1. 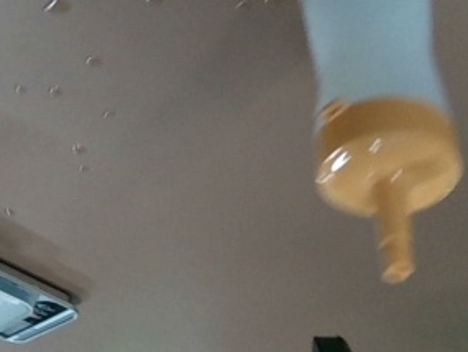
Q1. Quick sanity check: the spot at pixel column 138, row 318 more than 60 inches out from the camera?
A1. no

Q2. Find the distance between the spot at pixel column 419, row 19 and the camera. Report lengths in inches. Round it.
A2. approximately 11 inches

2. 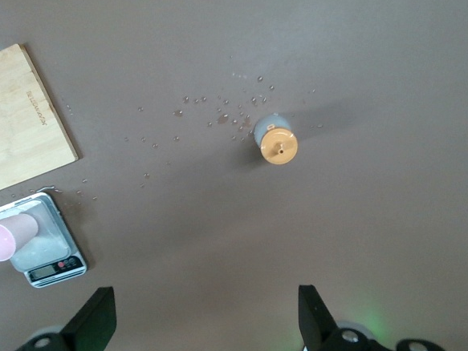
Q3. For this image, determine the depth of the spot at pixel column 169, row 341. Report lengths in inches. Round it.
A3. approximately 29 inches

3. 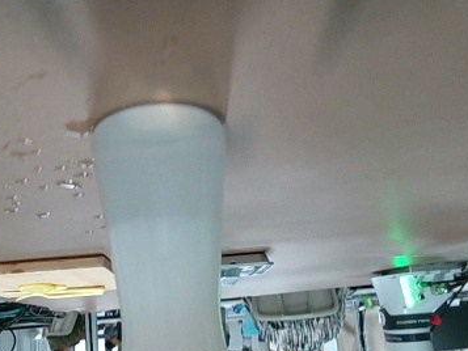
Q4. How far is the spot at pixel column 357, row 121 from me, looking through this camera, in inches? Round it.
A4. approximately 12 inches

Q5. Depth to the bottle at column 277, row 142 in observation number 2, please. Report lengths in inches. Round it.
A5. approximately 17 inches

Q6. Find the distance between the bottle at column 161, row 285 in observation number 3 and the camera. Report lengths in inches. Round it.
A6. approximately 9 inches

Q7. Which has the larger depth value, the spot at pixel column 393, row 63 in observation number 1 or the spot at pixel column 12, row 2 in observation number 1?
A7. the spot at pixel column 12, row 2 in observation number 1

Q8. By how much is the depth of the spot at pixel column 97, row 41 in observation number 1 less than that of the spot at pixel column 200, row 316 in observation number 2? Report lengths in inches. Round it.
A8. 12 inches

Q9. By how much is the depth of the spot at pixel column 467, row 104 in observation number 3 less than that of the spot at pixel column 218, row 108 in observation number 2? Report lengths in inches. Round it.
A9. 12 inches

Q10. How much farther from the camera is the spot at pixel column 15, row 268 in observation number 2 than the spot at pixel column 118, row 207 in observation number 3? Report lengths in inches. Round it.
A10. 19 inches

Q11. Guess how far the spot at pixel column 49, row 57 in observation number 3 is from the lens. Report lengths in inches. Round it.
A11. approximately 8 inches

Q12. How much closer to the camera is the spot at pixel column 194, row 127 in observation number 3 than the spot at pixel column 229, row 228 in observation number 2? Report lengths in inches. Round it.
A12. 16 inches

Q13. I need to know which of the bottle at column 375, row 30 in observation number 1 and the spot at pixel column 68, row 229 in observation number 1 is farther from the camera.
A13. the spot at pixel column 68, row 229 in observation number 1

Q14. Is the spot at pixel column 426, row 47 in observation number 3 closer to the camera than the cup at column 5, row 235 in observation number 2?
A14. yes

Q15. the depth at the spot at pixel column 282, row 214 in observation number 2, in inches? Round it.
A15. approximately 25 inches

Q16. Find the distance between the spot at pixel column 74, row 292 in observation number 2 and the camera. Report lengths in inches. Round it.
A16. approximately 28 inches

